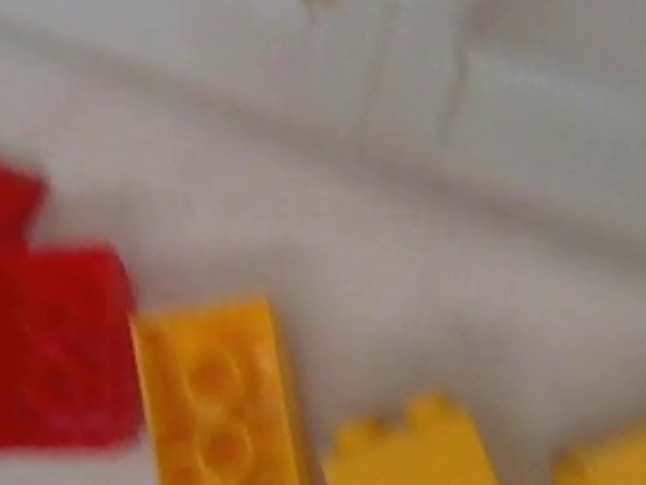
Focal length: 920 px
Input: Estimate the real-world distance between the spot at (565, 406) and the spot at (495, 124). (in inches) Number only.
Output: 2.7
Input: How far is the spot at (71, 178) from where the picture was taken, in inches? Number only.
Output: 9.1
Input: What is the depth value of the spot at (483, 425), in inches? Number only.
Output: 8.3
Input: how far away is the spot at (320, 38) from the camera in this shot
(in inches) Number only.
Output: 7.1
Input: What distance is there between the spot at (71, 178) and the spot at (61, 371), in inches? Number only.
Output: 2.1
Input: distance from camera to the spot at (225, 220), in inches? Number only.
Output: 8.9
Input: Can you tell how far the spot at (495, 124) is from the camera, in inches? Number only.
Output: 7.1
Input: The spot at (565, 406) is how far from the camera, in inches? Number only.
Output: 8.2
